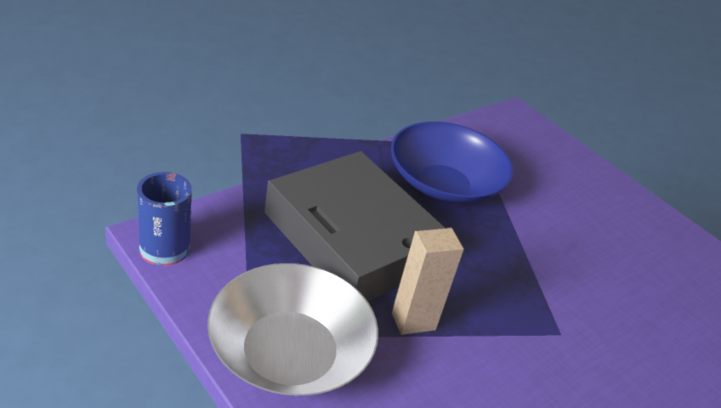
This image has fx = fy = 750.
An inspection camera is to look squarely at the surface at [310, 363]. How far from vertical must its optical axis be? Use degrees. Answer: 0
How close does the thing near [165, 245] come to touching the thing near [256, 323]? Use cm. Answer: 9
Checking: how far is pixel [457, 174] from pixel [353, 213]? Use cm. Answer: 23
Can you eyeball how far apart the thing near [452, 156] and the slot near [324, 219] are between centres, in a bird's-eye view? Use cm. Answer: 23
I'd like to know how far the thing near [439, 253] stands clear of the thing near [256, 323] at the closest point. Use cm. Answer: 4
